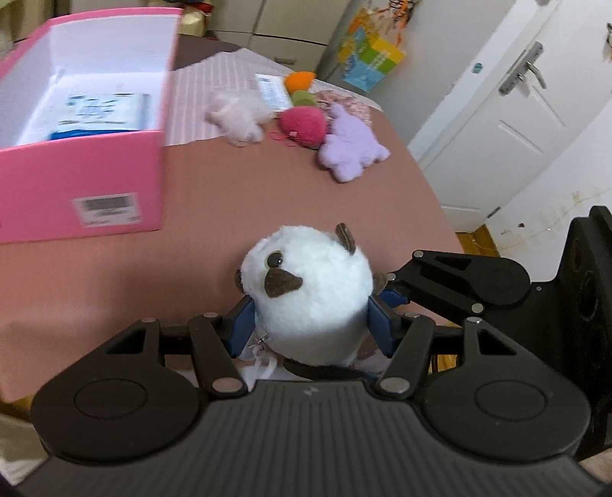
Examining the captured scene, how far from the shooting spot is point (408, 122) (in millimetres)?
769

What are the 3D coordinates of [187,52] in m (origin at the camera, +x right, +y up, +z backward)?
(-0.212, 0.319, -0.389)

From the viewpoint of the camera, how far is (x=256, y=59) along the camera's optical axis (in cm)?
48.8

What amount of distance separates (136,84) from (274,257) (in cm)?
34.9

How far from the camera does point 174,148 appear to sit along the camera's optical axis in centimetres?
27.6

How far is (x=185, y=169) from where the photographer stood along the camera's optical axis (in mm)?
267

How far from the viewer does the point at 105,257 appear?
19.1 cm

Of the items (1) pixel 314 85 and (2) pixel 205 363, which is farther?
(1) pixel 314 85

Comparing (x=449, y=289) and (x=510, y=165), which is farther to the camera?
(x=510, y=165)

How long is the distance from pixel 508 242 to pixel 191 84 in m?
1.70

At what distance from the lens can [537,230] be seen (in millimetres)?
1198

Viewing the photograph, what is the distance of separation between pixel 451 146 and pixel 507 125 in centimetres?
25.1

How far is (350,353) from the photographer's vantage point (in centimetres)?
15.0

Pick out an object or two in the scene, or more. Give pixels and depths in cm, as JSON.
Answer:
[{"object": "brown table", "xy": [237, 206], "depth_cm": 26.8}, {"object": "pink box", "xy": [88, 126], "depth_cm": 21.7}]

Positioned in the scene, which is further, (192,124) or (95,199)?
(192,124)

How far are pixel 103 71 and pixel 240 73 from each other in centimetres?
21.8

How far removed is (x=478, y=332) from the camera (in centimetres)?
8.0

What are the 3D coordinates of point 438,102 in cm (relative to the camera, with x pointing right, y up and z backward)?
(35.4, 36.4, -66.2)
